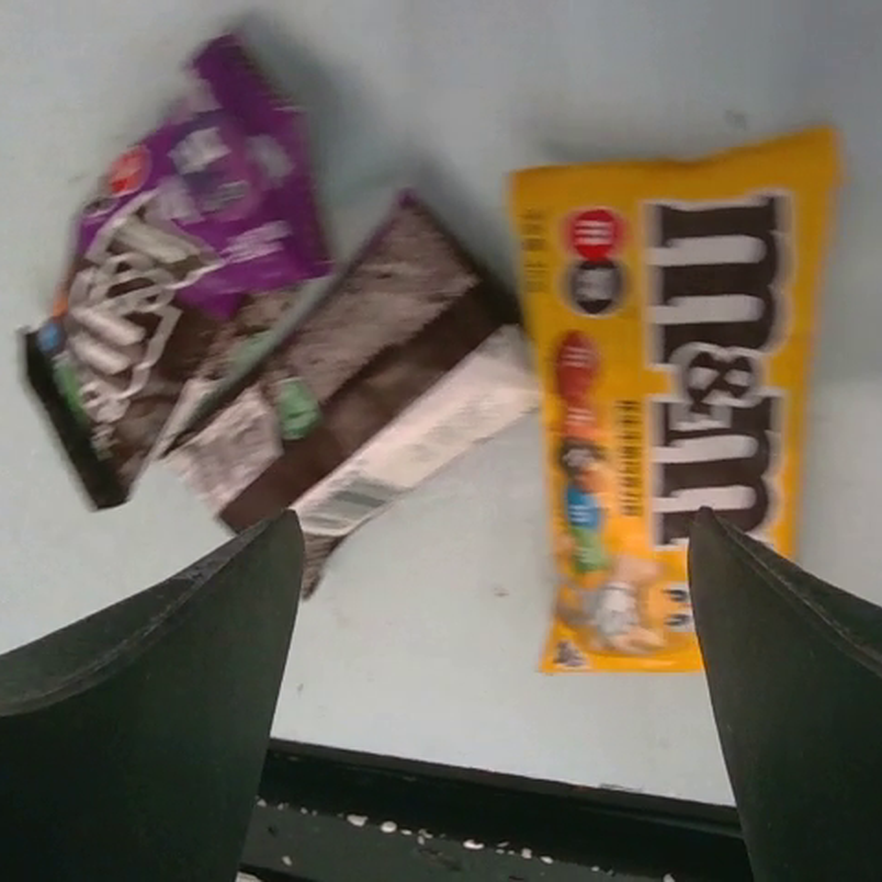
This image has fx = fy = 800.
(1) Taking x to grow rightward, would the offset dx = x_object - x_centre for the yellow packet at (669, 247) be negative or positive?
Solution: Positive.
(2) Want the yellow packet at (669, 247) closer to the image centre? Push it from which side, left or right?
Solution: Right.
